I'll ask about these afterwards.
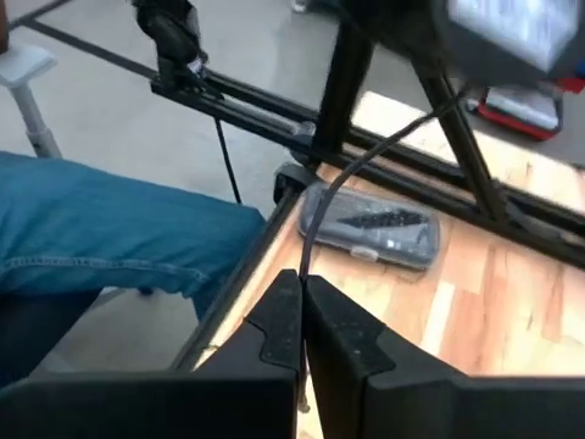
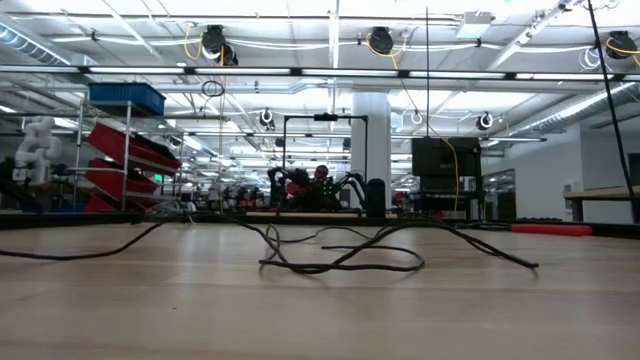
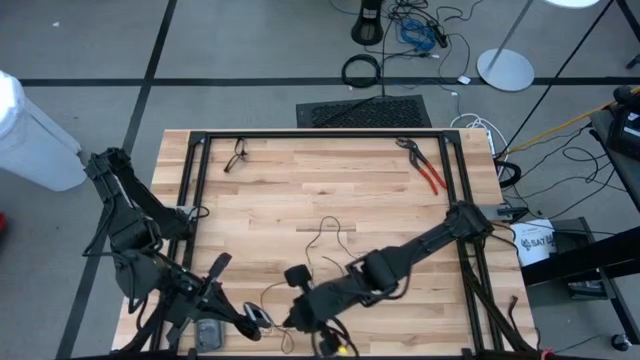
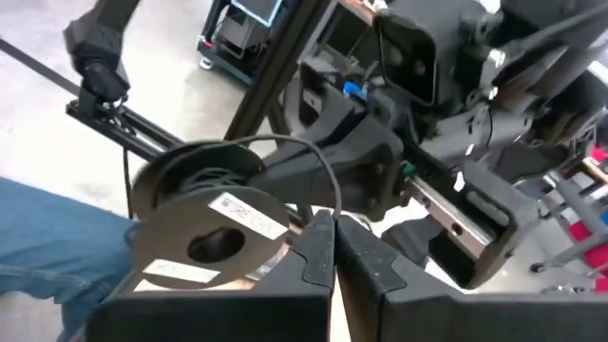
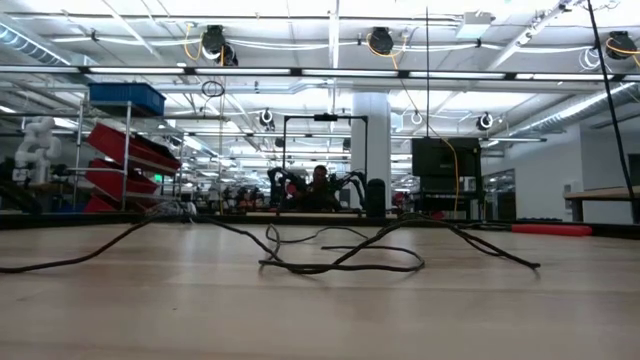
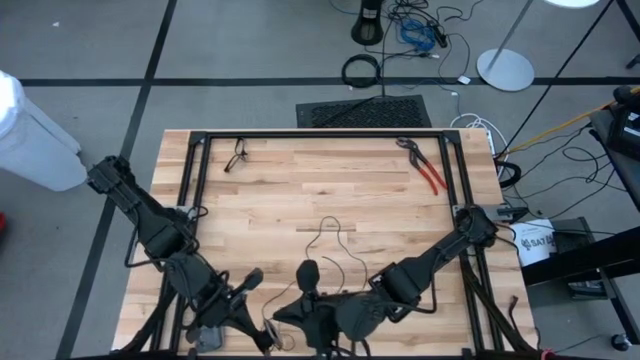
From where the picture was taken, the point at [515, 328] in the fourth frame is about four centimetres away.
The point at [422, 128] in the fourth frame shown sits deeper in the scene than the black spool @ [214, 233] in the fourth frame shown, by four centimetres.
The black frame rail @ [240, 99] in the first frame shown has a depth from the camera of fifty-eight centimetres.
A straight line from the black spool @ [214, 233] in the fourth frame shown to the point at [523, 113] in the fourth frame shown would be twenty-two centimetres long.
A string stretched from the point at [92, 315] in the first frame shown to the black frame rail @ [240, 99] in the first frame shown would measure eighty-one centimetres.
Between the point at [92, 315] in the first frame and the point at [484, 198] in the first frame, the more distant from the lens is the point at [92, 315] in the first frame.
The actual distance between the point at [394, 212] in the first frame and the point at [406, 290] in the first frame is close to nine centimetres.
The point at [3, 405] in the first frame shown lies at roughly three centimetres from the camera.
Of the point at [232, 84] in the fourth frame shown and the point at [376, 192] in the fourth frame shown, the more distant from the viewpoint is the point at [232, 84] in the fourth frame shown.
